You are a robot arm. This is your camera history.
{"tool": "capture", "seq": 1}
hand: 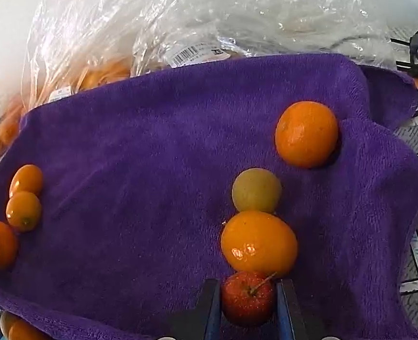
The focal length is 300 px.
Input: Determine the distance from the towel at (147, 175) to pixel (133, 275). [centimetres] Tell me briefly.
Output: Straight-line distance, the towel at (147, 175) to pixel (133, 275): 7.5 cm.
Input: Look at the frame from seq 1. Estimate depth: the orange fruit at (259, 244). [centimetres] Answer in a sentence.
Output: Along the camera's viewing axis, the orange fruit at (259, 244) is 12.1 cm out.
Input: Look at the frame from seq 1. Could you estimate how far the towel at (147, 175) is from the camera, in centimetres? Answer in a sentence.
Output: From the lens, the towel at (147, 175) is about 20.8 cm away.
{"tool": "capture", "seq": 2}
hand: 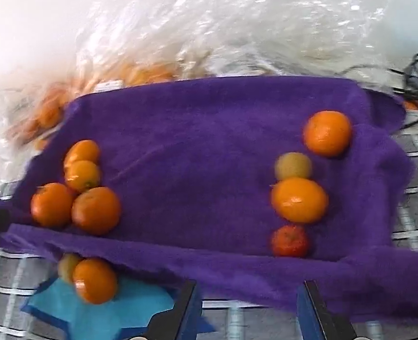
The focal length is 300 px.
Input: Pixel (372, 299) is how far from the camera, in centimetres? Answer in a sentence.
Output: The camera sees pixel (372, 299) at a depth of 12.9 cm.
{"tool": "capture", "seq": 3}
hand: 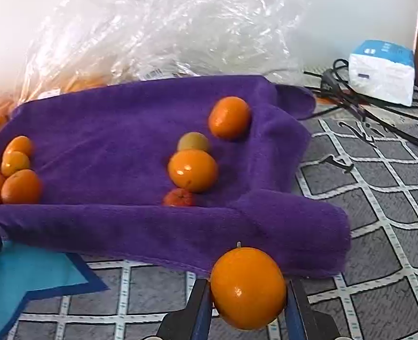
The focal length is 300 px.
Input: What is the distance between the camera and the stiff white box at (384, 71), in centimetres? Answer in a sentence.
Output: The estimated depth of the stiff white box at (384, 71) from the camera is 31.0 cm.
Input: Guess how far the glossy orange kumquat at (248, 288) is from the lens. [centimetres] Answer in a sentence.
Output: The depth of the glossy orange kumquat at (248, 288) is 9.9 cm.
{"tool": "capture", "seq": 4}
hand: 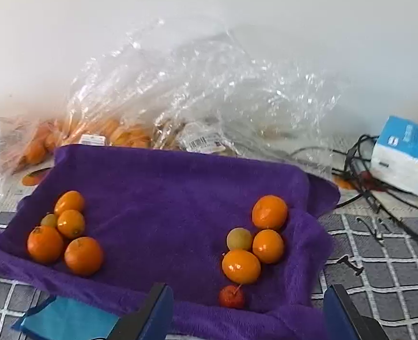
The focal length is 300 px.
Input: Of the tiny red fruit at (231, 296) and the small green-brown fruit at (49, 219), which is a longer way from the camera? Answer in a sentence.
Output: Comparing how far the tiny red fruit at (231, 296) and the small green-brown fruit at (49, 219) are from the camera, the farther is the small green-brown fruit.
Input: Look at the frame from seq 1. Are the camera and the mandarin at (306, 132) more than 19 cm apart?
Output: Nope.
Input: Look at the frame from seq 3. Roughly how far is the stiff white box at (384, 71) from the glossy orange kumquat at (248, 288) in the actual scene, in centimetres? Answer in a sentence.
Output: Taking depth into account, the stiff white box at (384, 71) and the glossy orange kumquat at (248, 288) are 33.8 cm apart.
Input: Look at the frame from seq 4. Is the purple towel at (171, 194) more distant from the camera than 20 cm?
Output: Yep.
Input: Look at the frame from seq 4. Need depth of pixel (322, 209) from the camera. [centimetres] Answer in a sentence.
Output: Pixel (322, 209) is at a depth of 33.3 cm.
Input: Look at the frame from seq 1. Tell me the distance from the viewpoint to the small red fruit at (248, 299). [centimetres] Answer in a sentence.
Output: Measured from the camera, the small red fruit at (248, 299) is 10.2 cm away.
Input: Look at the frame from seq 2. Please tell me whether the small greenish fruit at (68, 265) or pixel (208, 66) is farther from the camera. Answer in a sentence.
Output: Comparing the small greenish fruit at (68, 265) with pixel (208, 66), the object at greater depth is pixel (208, 66).
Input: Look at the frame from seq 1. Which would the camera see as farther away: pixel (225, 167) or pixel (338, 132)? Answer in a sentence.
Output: From the camera's viewpoint, the farther of pixel (225, 167) and pixel (338, 132) is pixel (225, 167).
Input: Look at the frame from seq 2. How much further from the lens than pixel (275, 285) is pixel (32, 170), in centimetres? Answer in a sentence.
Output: With pixel (275, 285) set to zero depth, pixel (32, 170) sits at 13.2 cm.
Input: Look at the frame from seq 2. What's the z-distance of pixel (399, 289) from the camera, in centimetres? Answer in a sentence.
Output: Pixel (399, 289) lies at roughly 12.0 cm from the camera.
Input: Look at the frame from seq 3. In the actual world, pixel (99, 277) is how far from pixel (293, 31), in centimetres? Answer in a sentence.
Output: Taking depth into account, pixel (99, 277) and pixel (293, 31) are 37.5 cm apart.
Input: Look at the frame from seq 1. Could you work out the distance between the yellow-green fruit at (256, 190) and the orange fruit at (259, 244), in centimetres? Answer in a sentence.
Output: distance from the yellow-green fruit at (256, 190) to the orange fruit at (259, 244) is roughly 3.3 cm
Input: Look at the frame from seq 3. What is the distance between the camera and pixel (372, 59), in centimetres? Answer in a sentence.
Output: The distance from the camera to pixel (372, 59) is 31.2 cm.
